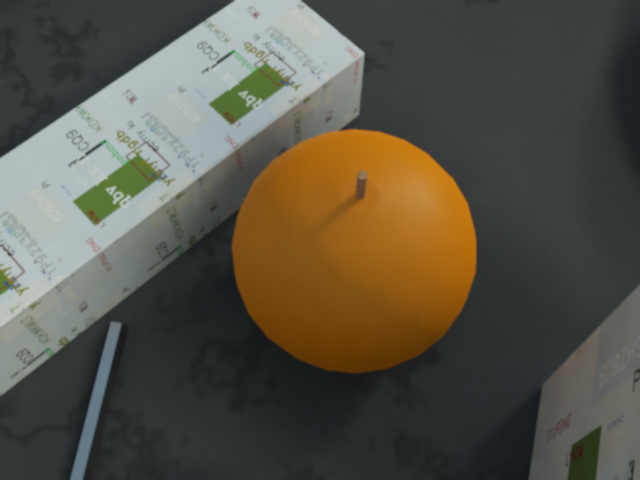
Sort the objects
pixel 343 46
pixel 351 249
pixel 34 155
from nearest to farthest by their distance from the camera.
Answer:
pixel 351 249, pixel 34 155, pixel 343 46

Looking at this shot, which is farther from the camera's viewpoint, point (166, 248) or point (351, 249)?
point (166, 248)

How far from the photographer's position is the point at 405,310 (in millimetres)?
197

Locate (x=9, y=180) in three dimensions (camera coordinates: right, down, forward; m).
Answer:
(-0.094, -0.018, 0.232)

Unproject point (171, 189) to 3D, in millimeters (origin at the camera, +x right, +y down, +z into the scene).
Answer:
(-45, -15, 231)

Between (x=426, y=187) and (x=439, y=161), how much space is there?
0.260 feet

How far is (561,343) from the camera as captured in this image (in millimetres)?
249

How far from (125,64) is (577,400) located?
0.672 feet

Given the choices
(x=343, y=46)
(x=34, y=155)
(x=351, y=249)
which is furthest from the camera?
(x=343, y=46)

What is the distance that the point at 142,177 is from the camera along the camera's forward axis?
0.23m

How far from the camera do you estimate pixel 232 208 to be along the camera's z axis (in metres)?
0.27

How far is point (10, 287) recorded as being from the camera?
0.22 meters

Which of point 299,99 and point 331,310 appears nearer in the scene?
point 331,310

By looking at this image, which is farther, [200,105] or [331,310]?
[200,105]

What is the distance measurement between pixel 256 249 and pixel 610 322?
9.0cm

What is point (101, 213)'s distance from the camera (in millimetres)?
227

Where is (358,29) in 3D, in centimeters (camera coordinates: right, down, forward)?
(1.5, -8.4, 30.6)

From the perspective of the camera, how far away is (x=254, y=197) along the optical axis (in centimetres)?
21.0

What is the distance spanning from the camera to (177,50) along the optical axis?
0.835 ft

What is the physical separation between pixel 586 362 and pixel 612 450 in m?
0.04

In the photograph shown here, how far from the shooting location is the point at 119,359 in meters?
0.24

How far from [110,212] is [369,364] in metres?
0.09

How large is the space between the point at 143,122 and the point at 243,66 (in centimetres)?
3.8
